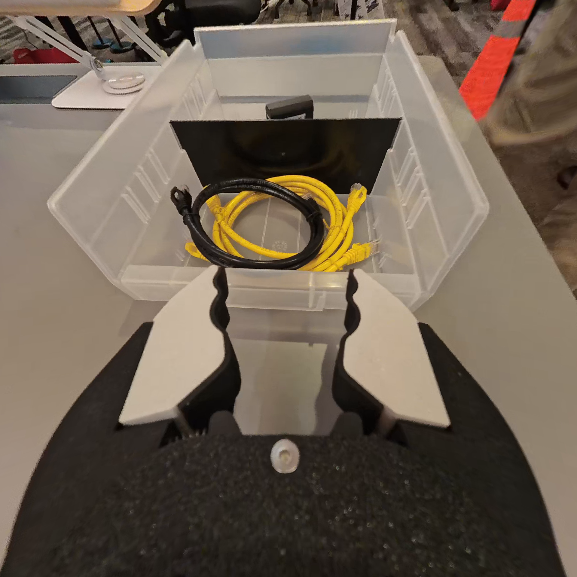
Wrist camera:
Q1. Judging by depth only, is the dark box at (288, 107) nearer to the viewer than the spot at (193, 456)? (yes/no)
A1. No.

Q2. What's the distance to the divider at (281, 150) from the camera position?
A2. Approximately 22.5 cm.

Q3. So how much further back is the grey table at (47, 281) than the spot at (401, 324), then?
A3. Approximately 13.8 cm.

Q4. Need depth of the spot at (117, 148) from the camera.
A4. Approximately 16.1 cm.

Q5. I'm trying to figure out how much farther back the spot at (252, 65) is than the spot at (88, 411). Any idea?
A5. Approximately 22.2 cm.

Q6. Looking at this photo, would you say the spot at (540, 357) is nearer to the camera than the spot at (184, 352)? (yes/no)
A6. No.

